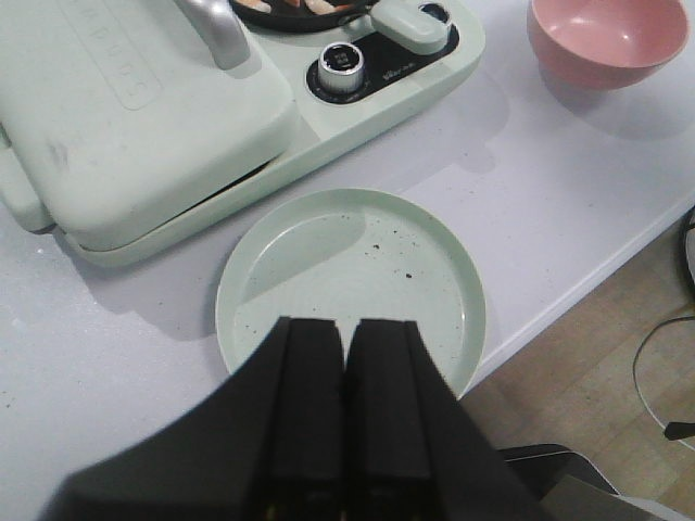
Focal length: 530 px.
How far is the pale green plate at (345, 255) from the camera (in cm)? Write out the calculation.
True size: about 18.3 cm
Edges: (224, 273), (483, 299)
Size in the image = sqrt((483 - 224)^2 + (299 - 273)^2) = 260 px
Distance from the camera = focal length * true size / size in the image = 530 * 18.3 / 260 = 37.3 cm
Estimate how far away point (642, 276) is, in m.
1.276
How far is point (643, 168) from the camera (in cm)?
45.3
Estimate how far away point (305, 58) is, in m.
0.413
